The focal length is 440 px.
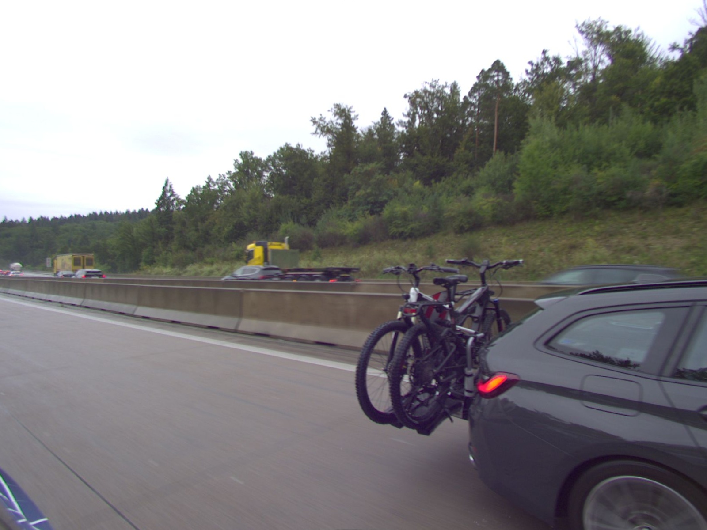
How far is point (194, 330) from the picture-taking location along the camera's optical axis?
11.5m

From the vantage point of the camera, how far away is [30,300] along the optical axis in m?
25.0

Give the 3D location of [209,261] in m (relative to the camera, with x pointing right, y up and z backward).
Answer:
(-19.56, 0.54, -59.64)

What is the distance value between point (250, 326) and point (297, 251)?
18.5 metres

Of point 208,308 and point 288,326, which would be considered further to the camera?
point 208,308

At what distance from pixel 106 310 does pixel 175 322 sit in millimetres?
5637

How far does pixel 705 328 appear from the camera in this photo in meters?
2.96

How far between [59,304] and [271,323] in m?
16.2

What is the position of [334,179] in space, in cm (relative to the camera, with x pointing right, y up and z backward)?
(-338, 1453, -7644)

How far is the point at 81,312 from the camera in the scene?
17.7 meters

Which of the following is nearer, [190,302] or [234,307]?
[234,307]

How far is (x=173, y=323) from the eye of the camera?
12633 millimetres

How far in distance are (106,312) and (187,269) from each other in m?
48.5

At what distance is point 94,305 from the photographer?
1767 cm

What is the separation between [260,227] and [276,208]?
452cm

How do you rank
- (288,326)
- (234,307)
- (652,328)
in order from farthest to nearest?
(234,307), (288,326), (652,328)

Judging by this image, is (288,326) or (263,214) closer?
(288,326)

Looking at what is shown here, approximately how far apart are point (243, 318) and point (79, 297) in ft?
41.7

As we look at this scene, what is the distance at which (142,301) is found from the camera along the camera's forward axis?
46.7 ft

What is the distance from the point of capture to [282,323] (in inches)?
375

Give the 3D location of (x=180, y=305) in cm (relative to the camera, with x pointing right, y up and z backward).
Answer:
(-494, -112, -1252)

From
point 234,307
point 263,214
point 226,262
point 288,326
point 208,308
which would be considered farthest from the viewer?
point 263,214

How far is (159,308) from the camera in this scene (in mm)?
13444
